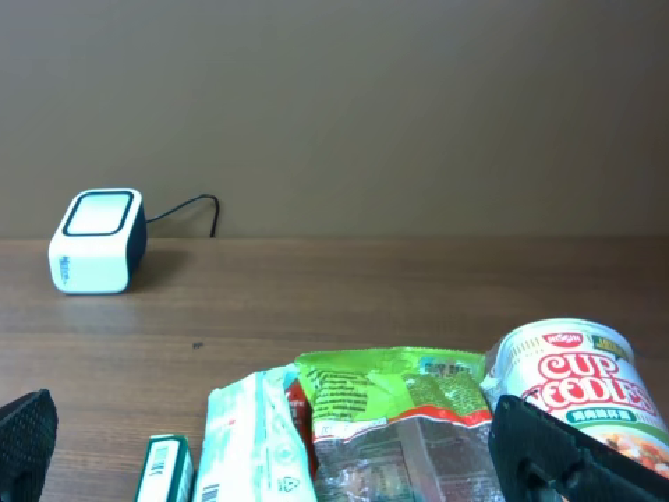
### What is the up/down distance the TCP must travel in the tool frame to align with the small green box @ (167, 472) (centimetres)?
down: 14.9

### the depth at the white barcode scanner @ (99, 241) (centimetres)? Digits only.
49.3

### How much farther forward along the approach axis is the small green box @ (167, 472) than the fingertips (centimetres)? Digits only.
10.8

### Estimate how far the green snack bag @ (399, 406) sits to the left or right of the gripper tips. (Unit: centimetres)
right: 8.1

### Can you see if the white barcode scanner @ (99, 241) is left of the fingertips? Answer yes or no.
yes

### Say whether the small green box @ (167, 472) is left of the gripper. Answer yes or no.
yes

